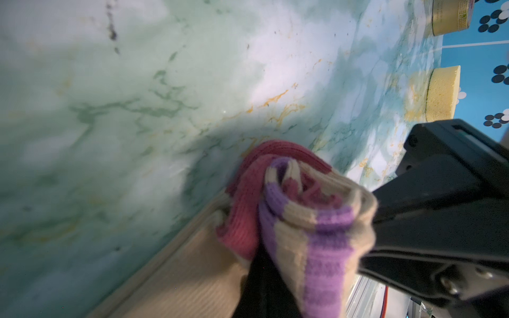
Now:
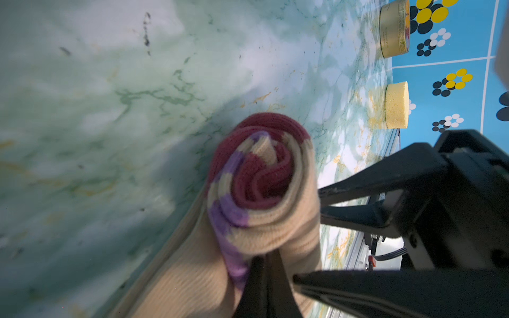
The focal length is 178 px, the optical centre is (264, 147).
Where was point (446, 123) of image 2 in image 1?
[504, 117]
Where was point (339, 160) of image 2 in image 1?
[366, 164]
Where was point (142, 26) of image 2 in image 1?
[105, 12]
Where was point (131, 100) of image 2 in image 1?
[94, 116]
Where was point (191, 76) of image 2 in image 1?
[180, 77]
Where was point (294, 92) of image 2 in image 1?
[318, 88]
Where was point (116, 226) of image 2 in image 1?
[83, 271]
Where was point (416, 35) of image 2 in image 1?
[482, 5]
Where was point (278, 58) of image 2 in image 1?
[300, 46]
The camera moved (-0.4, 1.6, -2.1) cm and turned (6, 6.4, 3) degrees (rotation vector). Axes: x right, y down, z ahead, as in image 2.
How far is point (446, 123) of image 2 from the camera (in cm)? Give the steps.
In image 1: (504, 117)
Lens distortion: small
With the camera's turn undone = (504, 117) rotated by (-6, -6.4, -3) degrees = (451, 128)
Disparity in x = 451 − 446 = 5 px, too small to triangulate
Depth ≈ 49.5 cm
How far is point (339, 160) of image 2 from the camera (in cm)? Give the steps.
In image 1: (366, 164)
Lens distortion: small
With the camera's turn undone = (366, 164) rotated by (-6, -6.4, -3) degrees = (343, 177)
Disparity in y = 177 − 160 = 17 px
Pixels from centre = 177 − 147 = 30 px
Depth = (focal length × move down − pixels from centre × move ahead) ÷ disparity = (178 × 1.6 − 30 × (-2.1)) ÷ 17 = (284.8 − (-63)) ÷ 17 = 347.8 ÷ 17 = 20.5 cm
